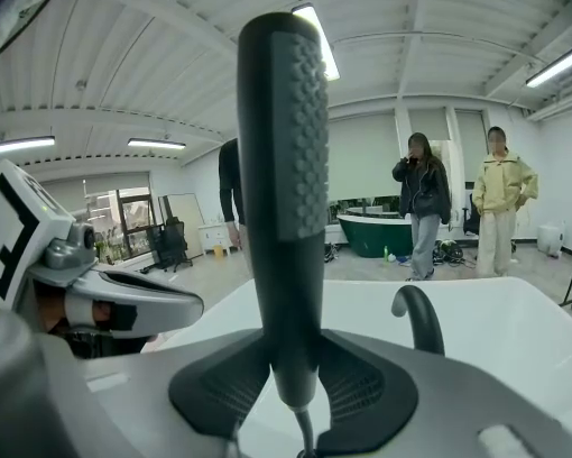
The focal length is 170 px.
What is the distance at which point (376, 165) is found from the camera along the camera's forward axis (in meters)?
2.705

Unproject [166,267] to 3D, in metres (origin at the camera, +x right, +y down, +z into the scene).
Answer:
(-2.722, 0.819, 3.354)

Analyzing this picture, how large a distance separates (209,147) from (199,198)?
140.5cm

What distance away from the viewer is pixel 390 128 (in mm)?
2467

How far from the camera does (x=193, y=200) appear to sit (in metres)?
4.408

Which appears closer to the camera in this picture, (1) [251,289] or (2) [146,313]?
(2) [146,313]

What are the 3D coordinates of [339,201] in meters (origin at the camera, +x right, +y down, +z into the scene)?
(1.007, -0.535, 3.123)

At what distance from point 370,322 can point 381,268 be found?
1.487 meters

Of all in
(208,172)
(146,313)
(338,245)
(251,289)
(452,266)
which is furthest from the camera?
(208,172)

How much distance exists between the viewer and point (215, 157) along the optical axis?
3.978m

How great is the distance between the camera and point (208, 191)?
429.2 cm

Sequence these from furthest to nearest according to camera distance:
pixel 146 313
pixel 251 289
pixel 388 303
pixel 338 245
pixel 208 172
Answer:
pixel 208 172, pixel 338 245, pixel 251 289, pixel 388 303, pixel 146 313

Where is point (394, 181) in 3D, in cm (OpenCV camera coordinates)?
(188.4, -87.8, 262.9)

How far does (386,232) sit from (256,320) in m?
2.097

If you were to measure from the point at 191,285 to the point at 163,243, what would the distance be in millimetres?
1811

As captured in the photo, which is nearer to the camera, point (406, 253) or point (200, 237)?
point (406, 253)

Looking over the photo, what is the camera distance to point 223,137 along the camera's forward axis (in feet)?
11.603

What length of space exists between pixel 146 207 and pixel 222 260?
2800mm

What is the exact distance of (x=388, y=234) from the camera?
2.117m

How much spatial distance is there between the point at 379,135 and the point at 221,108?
2739mm

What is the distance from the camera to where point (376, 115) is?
2.517 meters

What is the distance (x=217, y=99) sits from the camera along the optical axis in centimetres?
222.3

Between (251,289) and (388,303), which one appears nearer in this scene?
(388,303)
